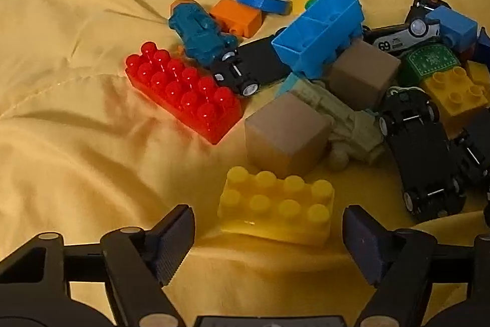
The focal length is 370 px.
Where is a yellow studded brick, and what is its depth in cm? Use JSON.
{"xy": [276, 211], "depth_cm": 15.2}
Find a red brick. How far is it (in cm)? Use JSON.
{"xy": [183, 91], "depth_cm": 19.4}
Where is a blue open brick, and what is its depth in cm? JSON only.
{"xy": [318, 33], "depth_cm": 19.1}
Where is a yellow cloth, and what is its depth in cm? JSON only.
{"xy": [18, 154], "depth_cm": 17.8}
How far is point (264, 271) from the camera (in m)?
0.149
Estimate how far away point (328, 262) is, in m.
0.149
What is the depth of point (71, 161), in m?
0.165
